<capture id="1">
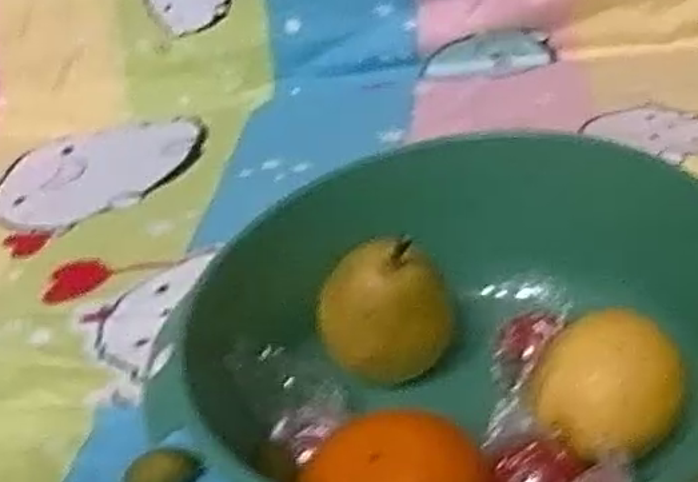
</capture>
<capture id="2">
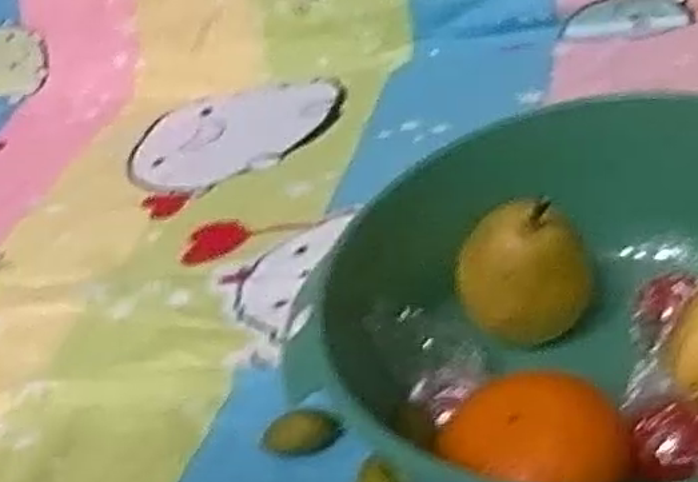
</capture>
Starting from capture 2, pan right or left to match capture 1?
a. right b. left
a. right
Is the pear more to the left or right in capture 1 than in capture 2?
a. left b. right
a. left
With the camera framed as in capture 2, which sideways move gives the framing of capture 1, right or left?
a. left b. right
b. right
